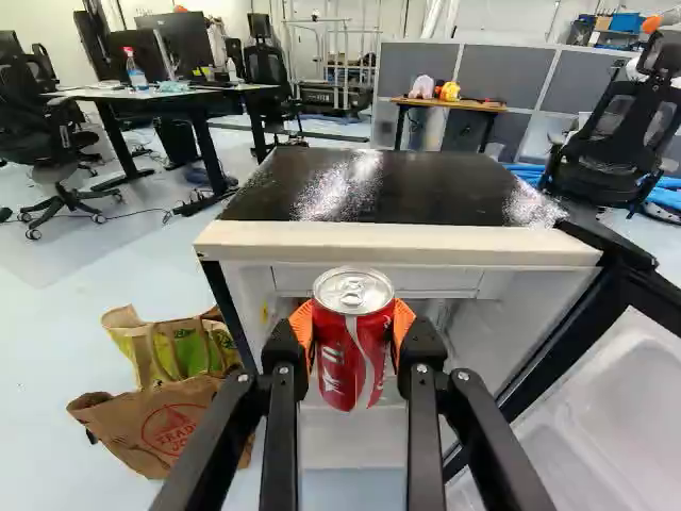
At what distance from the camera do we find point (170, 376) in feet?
2.774

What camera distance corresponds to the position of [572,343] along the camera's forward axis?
31.2 centimetres

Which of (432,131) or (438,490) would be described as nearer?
(438,490)

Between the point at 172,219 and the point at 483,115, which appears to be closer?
the point at 172,219

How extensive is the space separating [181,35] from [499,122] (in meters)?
2.921

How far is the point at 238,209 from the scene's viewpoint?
1.033 ft

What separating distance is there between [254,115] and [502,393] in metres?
2.427

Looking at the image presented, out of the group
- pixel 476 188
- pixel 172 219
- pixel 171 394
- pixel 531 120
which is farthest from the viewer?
pixel 531 120

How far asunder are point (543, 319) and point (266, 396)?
0.376 metres

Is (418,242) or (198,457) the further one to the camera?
(418,242)

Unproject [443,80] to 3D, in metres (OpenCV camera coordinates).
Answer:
(0.953, -1.934, 2.589)

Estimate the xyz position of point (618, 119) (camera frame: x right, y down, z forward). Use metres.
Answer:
(1.419, -0.785, 1.288)

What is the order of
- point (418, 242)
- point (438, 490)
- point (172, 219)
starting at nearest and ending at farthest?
point (438, 490)
point (418, 242)
point (172, 219)

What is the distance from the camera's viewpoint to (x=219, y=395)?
0.373 feet

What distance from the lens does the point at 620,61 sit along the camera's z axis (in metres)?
1.657

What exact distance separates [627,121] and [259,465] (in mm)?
2173

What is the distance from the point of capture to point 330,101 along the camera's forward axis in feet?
16.250

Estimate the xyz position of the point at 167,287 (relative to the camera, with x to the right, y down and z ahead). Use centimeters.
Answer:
(-95.9, 10.5, 132.0)

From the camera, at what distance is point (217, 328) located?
76.2cm

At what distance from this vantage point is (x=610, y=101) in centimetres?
123.6

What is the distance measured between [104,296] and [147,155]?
2.708 m

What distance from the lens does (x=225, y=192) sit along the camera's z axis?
2.119m

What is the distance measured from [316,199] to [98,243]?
80.13 inches
